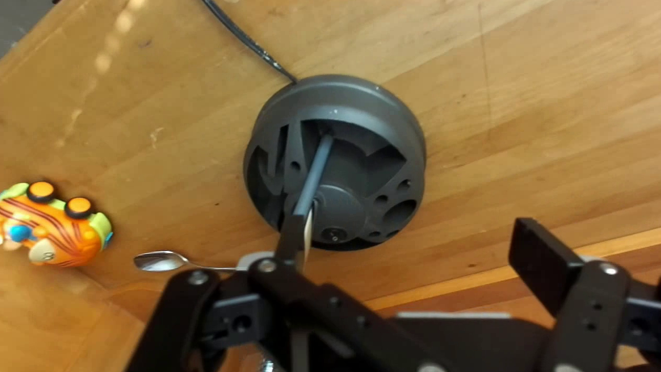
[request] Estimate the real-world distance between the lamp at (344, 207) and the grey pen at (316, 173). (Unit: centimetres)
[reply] 3.9 centimetres
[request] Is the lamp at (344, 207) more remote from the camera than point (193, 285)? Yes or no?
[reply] Yes
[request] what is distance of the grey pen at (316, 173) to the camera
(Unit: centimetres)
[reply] 29.0 centimetres
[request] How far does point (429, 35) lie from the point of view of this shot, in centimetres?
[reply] 30.3 centimetres
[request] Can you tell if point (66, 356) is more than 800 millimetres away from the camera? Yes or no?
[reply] No
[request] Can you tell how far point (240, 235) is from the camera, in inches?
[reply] 19.1 inches
